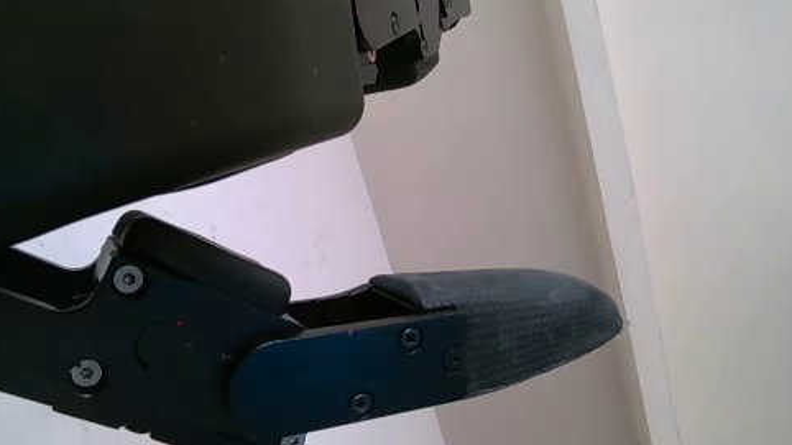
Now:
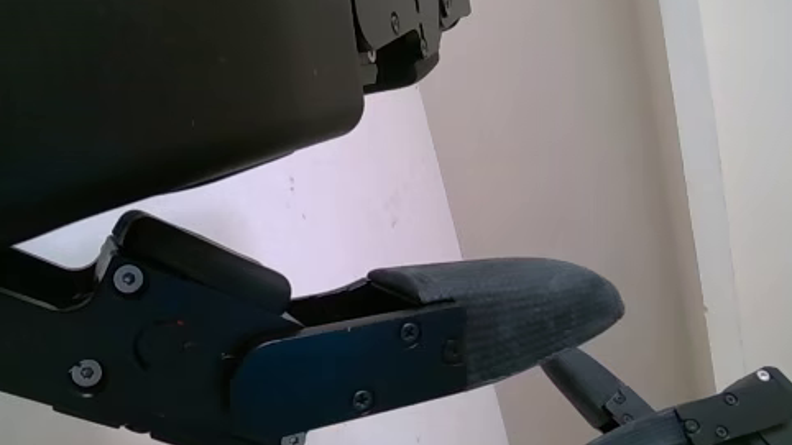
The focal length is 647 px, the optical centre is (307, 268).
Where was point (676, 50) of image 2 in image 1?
[584, 80]
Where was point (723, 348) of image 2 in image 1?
[646, 363]
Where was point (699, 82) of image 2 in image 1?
[608, 110]
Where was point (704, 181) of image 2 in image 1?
[618, 203]
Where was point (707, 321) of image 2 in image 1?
[630, 335]
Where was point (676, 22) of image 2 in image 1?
[583, 53]
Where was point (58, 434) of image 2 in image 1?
out of view
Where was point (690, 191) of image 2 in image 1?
[607, 213]
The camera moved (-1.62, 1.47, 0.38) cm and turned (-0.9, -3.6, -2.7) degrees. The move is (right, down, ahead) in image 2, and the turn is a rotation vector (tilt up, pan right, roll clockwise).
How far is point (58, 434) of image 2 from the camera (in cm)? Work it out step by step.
Match in image 1: out of view, so can't triangulate
Depth by eye ≈ 17.0 cm
